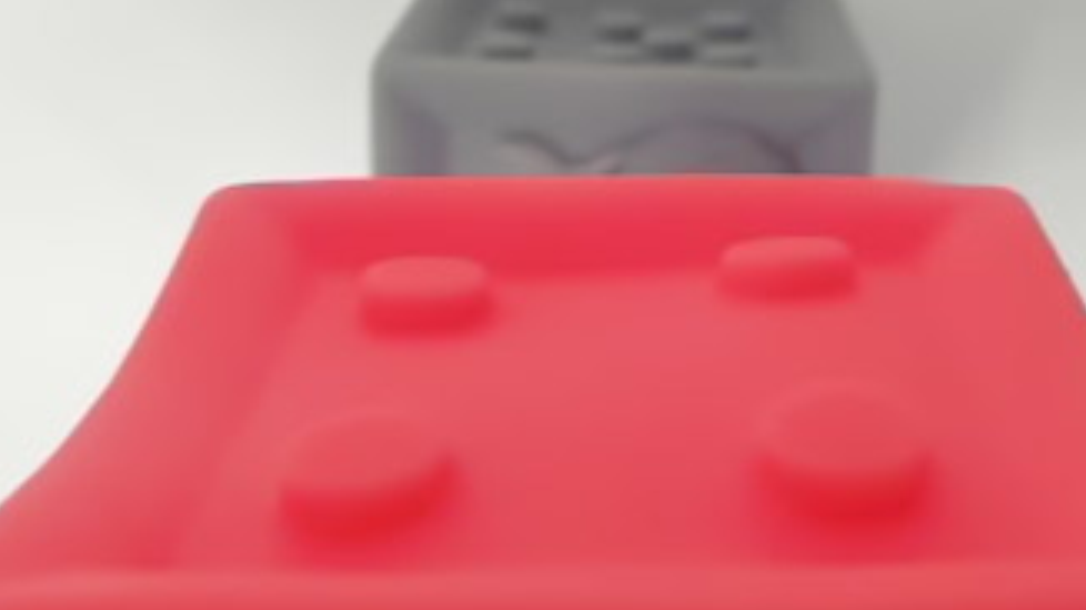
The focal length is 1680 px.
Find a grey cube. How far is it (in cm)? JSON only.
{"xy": [518, 68], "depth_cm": 17.8}
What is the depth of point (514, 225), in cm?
9.9
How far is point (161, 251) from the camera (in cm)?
23.9
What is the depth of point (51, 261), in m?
0.240
